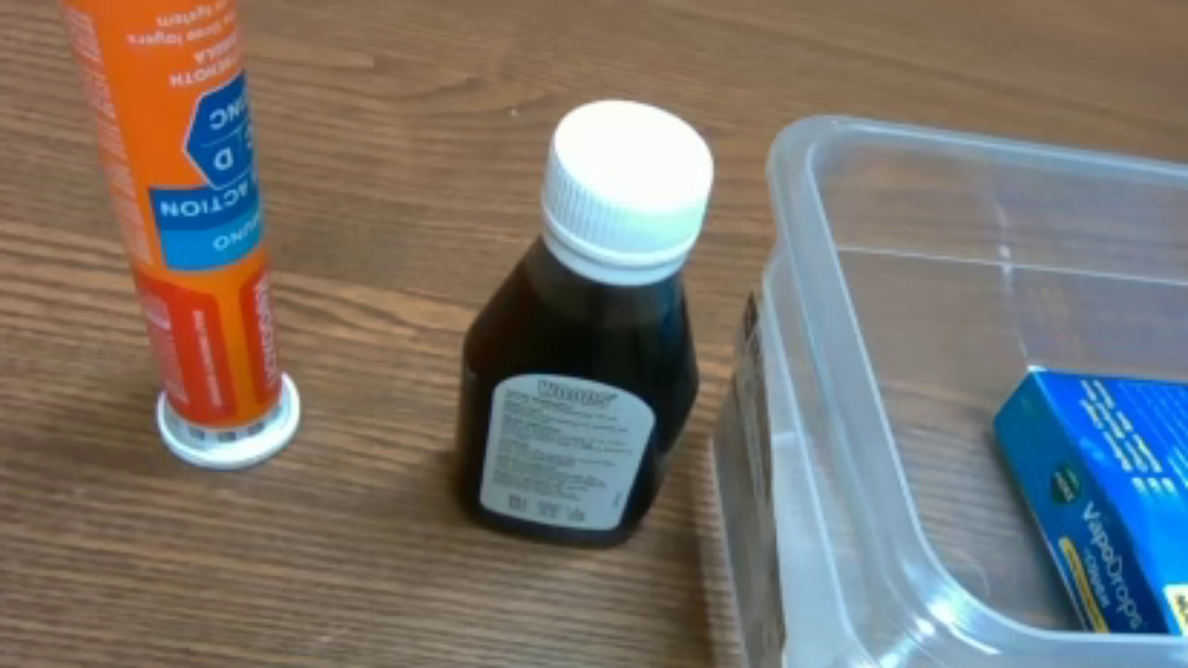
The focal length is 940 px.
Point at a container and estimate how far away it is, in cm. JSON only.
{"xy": [985, 260], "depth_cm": 25.9}
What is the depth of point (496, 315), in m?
0.196
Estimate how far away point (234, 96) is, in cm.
16.5
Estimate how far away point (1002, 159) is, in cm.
22.5
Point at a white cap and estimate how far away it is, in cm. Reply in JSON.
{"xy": [628, 182], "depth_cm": 15.9}
